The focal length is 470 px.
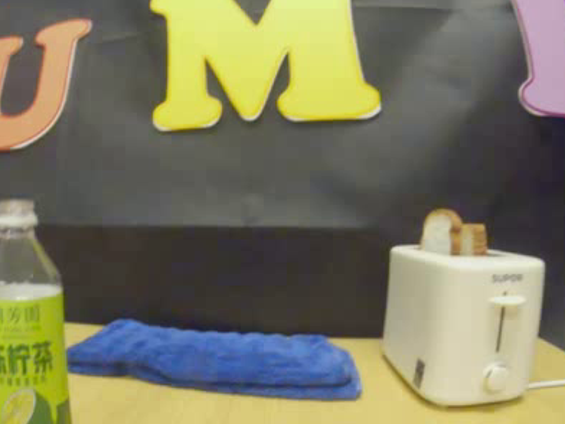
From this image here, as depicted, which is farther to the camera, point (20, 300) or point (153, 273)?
point (153, 273)

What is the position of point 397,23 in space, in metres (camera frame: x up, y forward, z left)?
(0.326, 0.647, -0.189)

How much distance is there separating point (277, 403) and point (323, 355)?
9.8 centimetres

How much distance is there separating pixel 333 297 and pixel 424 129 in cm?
29.7

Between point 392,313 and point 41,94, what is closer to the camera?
point 392,313

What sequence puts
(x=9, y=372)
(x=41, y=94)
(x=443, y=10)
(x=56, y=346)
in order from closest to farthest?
(x=9, y=372)
(x=56, y=346)
(x=443, y=10)
(x=41, y=94)

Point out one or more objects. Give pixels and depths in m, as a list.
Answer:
- bottle (23,336): 0.226 m

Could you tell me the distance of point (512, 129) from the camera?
0.595 m

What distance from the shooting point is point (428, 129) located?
623 mm

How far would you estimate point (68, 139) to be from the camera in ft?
2.323

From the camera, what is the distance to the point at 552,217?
595 mm

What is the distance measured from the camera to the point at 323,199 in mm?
642

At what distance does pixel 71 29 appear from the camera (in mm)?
750

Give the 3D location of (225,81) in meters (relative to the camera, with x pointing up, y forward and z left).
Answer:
(0.230, 0.687, 0.079)

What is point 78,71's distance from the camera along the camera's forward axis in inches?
28.71

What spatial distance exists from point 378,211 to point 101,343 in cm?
41.4

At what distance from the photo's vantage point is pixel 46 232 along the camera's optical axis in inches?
26.85

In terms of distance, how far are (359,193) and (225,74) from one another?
289 millimetres
